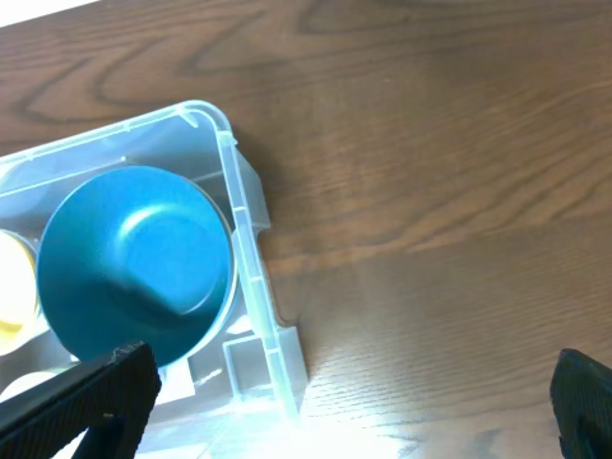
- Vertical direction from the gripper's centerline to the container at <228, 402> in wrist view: down
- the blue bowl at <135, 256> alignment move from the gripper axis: 8.1 inches to the left and 4.7 inches down
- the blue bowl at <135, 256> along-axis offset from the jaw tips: 10.8 inches
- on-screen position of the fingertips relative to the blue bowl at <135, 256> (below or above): below
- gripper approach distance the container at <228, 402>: 9.1 inches
